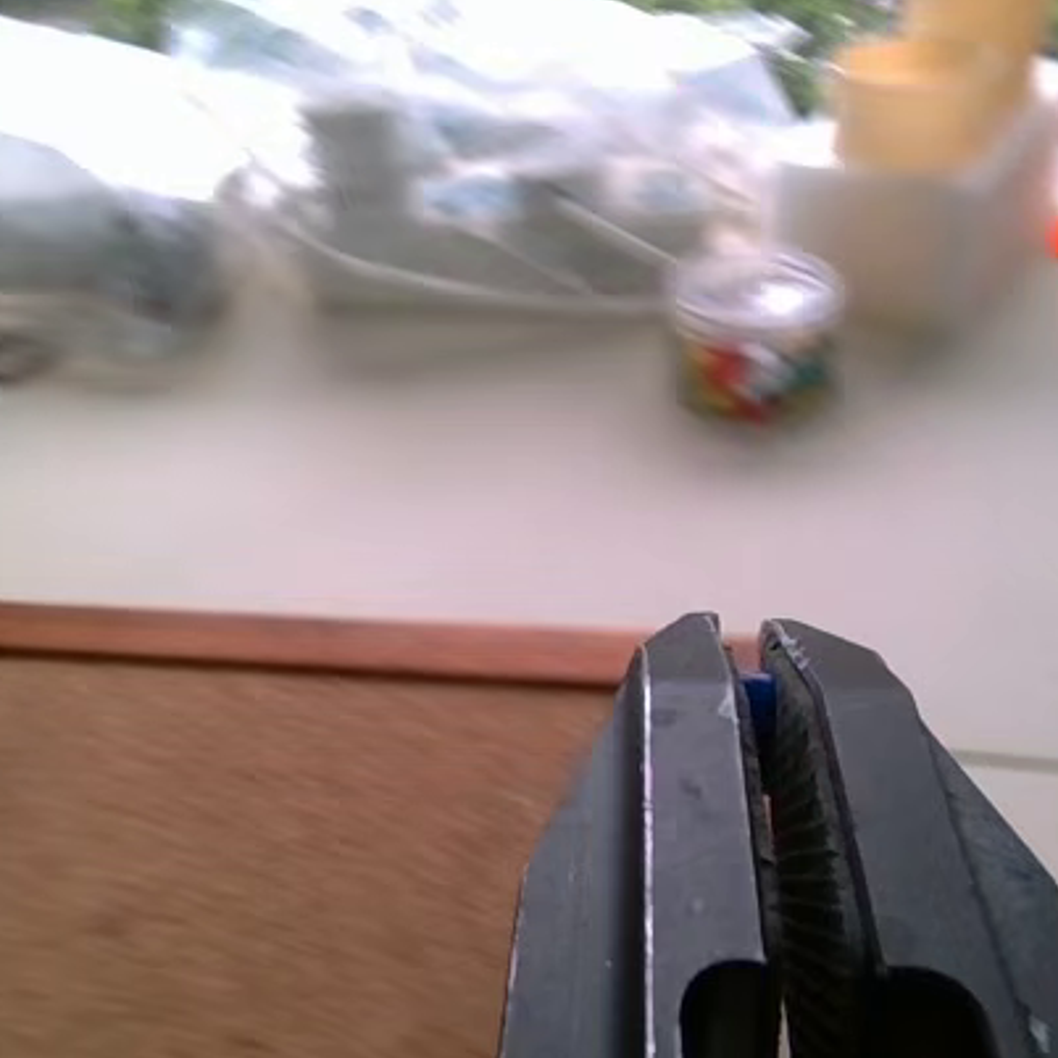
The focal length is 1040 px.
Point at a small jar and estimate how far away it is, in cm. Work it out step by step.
Location: (759, 314)
Endpoints: (677, 336), (835, 336)
Size in pixels = 835 − 677 = 158 px
Actual size ≈ 5.3 cm
Depth = focal length × actual size / size in pixels = 1040 × 5.3 / 158 = 34.9 cm
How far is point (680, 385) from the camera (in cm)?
36.3
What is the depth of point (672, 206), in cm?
39.9
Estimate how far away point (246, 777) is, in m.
0.231
